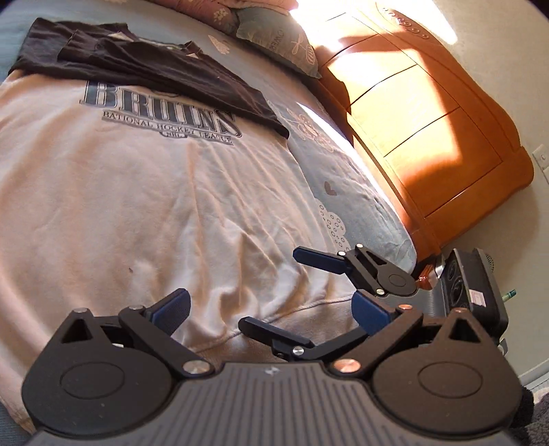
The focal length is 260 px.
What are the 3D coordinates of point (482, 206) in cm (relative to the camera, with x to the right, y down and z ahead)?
(70.2, -8.7, 63.5)

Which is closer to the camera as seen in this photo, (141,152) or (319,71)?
(141,152)

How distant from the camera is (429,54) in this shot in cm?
75.0

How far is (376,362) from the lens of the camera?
0.062 metres

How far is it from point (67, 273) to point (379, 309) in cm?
18.1

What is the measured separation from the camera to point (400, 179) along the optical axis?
80.9 centimetres

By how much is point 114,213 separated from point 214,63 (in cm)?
44.4

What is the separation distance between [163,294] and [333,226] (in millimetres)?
316

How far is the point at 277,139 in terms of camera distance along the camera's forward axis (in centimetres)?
43.3

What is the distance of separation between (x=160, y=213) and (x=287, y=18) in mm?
1062

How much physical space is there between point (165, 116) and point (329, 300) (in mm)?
296

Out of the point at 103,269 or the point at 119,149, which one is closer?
the point at 103,269

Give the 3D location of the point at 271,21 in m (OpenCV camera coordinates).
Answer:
(0.000, -0.798, 0.726)

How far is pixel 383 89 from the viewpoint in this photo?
0.831 metres

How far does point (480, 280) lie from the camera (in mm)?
157

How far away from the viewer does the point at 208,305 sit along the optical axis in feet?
0.592

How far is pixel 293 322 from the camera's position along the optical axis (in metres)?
0.236

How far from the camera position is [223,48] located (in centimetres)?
58.9

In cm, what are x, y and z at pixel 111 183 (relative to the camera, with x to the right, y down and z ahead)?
(-13.1, -4.0, 17.7)

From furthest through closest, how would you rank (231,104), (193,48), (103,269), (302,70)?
1. (302,70)
2. (193,48)
3. (231,104)
4. (103,269)

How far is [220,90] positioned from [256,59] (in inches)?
20.32

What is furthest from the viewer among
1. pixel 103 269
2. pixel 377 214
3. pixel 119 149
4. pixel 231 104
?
pixel 377 214

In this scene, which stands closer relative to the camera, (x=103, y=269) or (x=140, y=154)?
(x=103, y=269)
